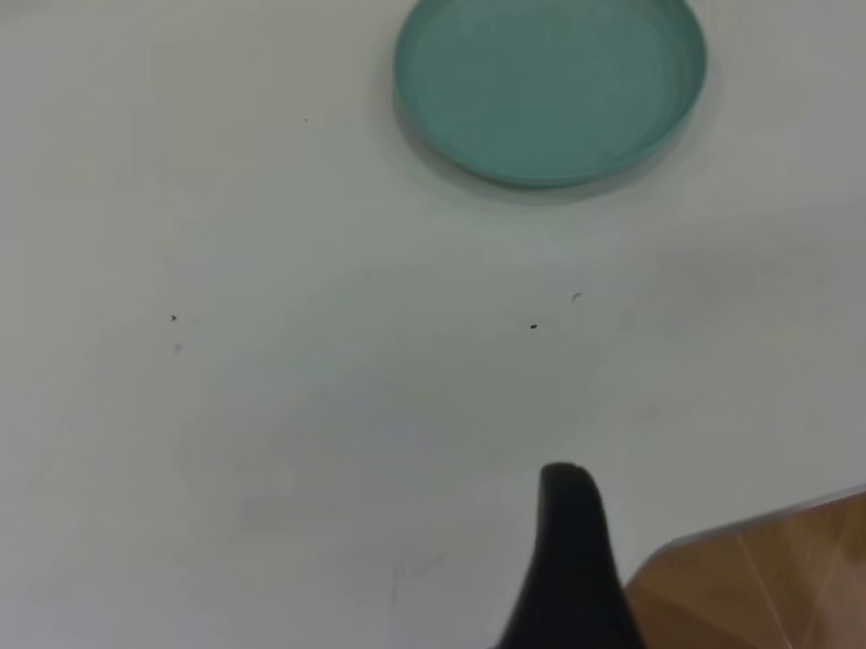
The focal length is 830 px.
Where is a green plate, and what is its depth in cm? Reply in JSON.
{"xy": [550, 83], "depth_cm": 54.1}
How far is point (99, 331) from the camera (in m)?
0.489
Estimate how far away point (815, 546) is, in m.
1.276
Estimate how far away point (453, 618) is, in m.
0.401
